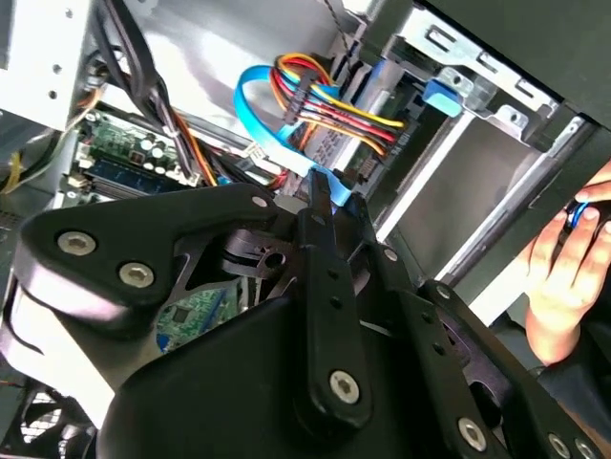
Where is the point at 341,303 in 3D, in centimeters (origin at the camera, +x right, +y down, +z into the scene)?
(0.8, 1.7, 8.4)

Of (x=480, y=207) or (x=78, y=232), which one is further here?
(x=480, y=207)

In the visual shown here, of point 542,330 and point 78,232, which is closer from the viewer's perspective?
point 78,232

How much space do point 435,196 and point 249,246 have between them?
0.657ft

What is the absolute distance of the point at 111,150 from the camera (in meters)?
0.300

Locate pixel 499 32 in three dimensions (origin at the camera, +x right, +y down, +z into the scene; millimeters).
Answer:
(71, -71, 137)

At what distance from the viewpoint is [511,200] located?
186 mm

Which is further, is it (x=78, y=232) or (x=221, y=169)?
(x=221, y=169)

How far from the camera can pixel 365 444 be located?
0.211 feet

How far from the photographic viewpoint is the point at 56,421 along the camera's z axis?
31.2cm

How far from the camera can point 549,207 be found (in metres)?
0.182

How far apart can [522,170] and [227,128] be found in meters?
0.222

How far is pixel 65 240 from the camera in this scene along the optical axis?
68mm

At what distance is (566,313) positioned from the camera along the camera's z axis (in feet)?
1.421

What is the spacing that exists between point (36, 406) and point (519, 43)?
41.5 centimetres

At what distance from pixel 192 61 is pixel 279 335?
0.881ft

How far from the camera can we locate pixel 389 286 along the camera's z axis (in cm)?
10.6
